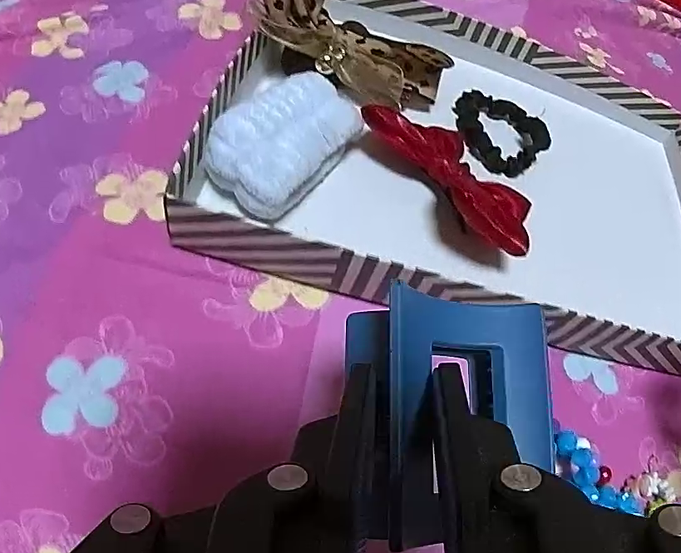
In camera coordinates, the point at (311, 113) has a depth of 240 mm.
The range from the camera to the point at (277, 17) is 252 mm.
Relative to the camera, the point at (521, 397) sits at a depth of 120 mm.
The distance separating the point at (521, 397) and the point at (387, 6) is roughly 305 mm.
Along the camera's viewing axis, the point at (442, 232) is 265 mm out.
